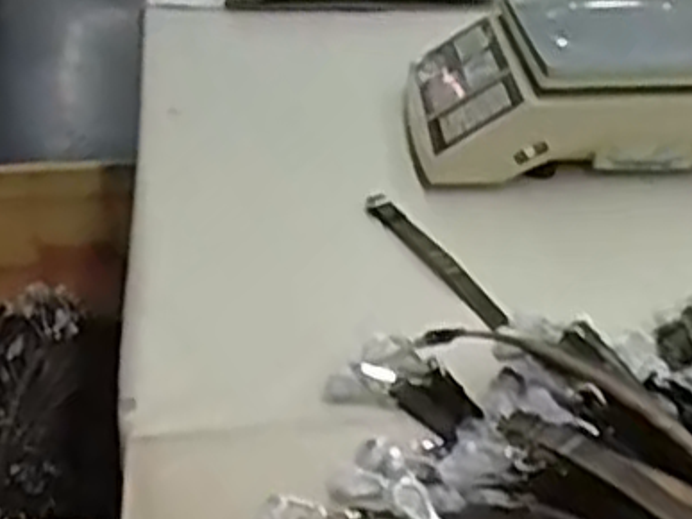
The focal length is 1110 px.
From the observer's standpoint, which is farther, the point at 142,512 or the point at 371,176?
the point at 371,176

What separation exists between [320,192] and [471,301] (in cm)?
17.4

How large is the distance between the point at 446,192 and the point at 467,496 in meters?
0.43

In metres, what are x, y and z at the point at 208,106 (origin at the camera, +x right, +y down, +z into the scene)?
(-0.135, -0.149, 1.076)

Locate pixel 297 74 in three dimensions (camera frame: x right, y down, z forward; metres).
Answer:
(-0.051, -0.196, 1.170)

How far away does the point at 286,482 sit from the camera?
64.4 cm

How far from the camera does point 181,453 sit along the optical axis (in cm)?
67.5

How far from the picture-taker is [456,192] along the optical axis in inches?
39.49

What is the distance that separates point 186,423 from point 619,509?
0.895ft

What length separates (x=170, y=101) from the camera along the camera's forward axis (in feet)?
3.64

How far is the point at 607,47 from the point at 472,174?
0.956ft

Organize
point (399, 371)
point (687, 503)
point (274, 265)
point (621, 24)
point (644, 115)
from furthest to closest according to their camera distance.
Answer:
1. point (621, 24)
2. point (644, 115)
3. point (274, 265)
4. point (399, 371)
5. point (687, 503)

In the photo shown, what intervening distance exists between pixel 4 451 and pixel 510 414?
875 millimetres

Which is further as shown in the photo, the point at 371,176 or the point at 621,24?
the point at 621,24

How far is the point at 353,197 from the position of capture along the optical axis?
3.126 feet

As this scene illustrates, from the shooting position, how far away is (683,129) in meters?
0.98

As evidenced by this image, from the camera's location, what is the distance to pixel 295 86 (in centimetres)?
112.8

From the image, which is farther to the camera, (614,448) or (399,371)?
(399,371)

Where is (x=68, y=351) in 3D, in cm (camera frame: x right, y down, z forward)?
(-35.3, 11.7, 140.2)

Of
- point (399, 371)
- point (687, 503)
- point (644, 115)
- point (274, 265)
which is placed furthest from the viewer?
point (644, 115)

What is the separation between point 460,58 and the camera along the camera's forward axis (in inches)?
43.73

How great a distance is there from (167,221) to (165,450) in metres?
0.27

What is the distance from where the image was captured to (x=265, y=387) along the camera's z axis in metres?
0.74
